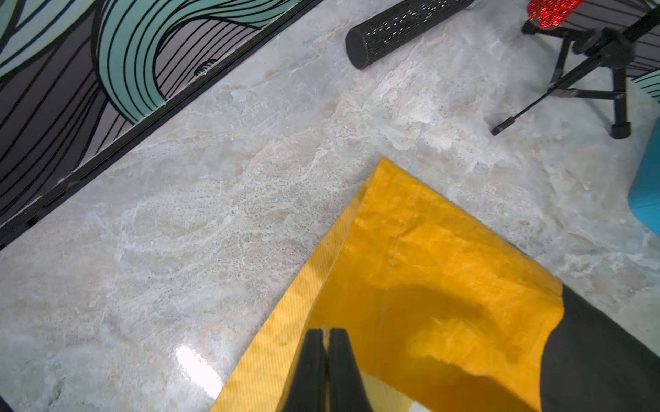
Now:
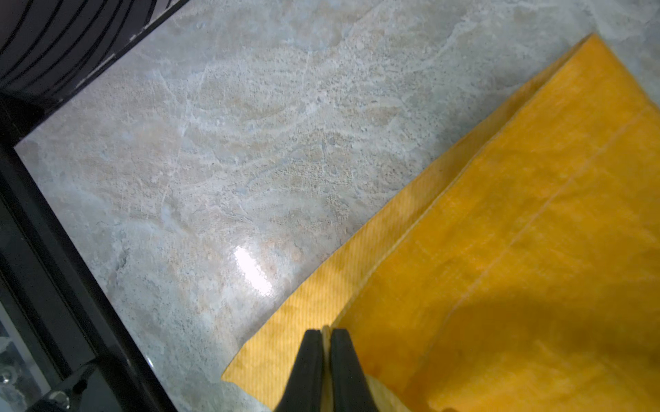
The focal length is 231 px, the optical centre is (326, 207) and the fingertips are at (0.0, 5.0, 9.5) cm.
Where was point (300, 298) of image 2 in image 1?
[241, 372]
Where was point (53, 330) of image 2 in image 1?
out of view
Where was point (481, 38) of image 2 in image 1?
[332, 158]
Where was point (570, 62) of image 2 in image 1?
[379, 167]
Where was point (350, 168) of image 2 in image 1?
[263, 256]
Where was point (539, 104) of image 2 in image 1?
[374, 187]
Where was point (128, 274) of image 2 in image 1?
[62, 406]
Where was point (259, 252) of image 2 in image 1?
[197, 342]
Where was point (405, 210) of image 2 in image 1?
[310, 276]
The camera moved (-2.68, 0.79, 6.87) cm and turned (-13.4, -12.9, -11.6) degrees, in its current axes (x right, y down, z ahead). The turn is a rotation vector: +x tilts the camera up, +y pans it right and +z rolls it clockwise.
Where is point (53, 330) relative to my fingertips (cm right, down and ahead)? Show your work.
In image 1: out of view, so can't triangulate
Depth by eye ≈ 16.0 cm
Right of the camera ≈ -19.0 cm
Down from the camera ≈ 8.0 cm
Offset = (right, down, depth) − fingertips = (-19.0, 8.0, 16.0) − (0.0, 5.0, 9.5) = (-19.0, 3.0, 6.5) cm
Would the fingertips close on that exact spot? no
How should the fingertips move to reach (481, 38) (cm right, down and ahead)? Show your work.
In image 1: (332, 158)
Lens distortion: small
With the camera's turn undone = (332, 158) rotated by (13.4, 12.9, 11.6) degrees = (405, 103)
Parallax in x = 405 − 481 = -76 px
Pixels from centre = 405 − 326 = 79 px
Depth = (focal length × move right − pixels from centre × move ahead) / parallax = (231 × (-2.68) − 79 × 6.87) / (-76) = (-619.08 − 542.73) / (-76) = -1161.81 / (-76) = 15.3 cm
Right of the camera ≈ 10.3 cm
Down from the camera ≈ -10.5 cm
Offset = (right, down, depth) − fingertips = (10.3, -10.5, 15.3) − (0.0, 5.0, 9.5) = (10.3, -15.5, 5.8) cm
Would the fingertips close on that exact spot? no
